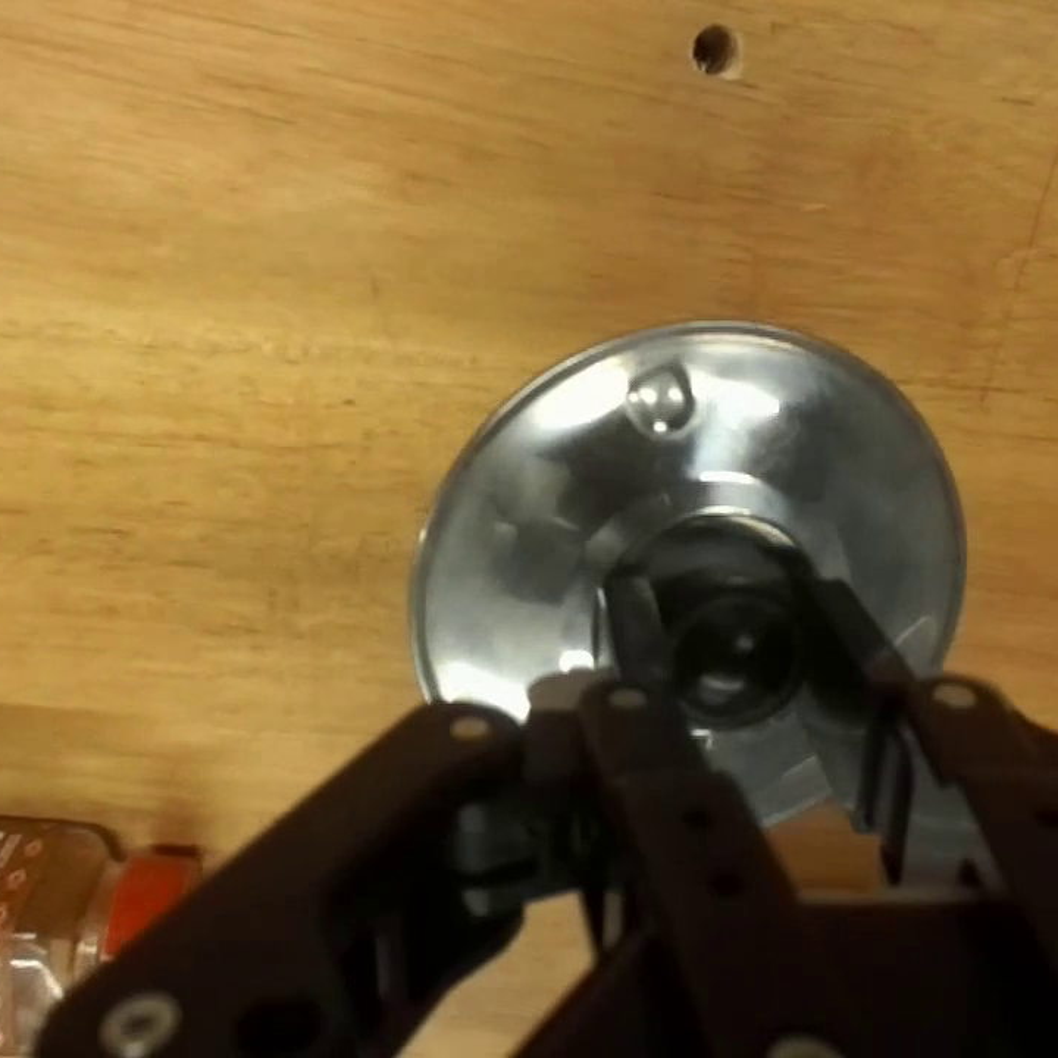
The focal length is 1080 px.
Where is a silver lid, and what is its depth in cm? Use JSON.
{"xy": [703, 420], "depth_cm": 16.8}
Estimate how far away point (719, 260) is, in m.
0.24
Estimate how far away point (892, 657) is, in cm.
14.0
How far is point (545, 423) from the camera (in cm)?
16.7
